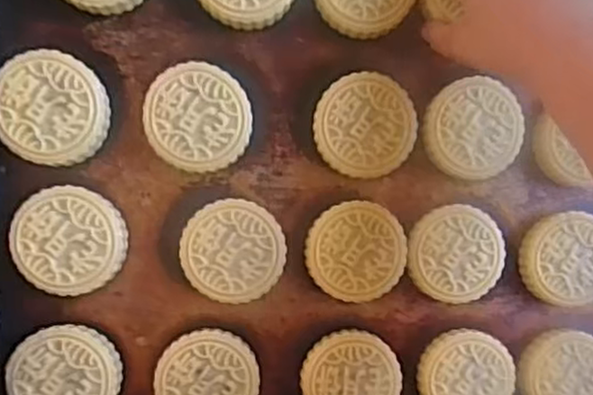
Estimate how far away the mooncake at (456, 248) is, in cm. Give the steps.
Edges: (456, 203), (456, 304)
Physical span ~ 7.5 cm
Span in pixels = 304 - 203 = 101 px
Focal length ~ 690 px
Depth = focal length * physical span / span in pixels = 690 * 7.5 / 101 = 51.2 cm
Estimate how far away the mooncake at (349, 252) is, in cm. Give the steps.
Edges: (355, 200), (355, 303)
Physical span ~ 7.5 cm
Span in pixels = 303 - 200 = 103 px
Depth = focal length * physical span / span in pixels = 690 * 7.5 / 103 = 50.2 cm
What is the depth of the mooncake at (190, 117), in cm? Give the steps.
Edges: (197, 61), (197, 174)
Physical span ~ 7.7 cm
Span in pixels = 174 - 61 = 113 px
Depth = focal length * physical span / span in pixels = 690 * 7.7 / 113 = 47.0 cm
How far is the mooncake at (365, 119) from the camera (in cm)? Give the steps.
Edges: (365, 71), (365, 179)
Physical span ~ 7.7 cm
Span in pixels = 179 - 71 = 108 px
Depth = focal length * physical span / span in pixels = 690 * 7.7 / 108 = 49.2 cm
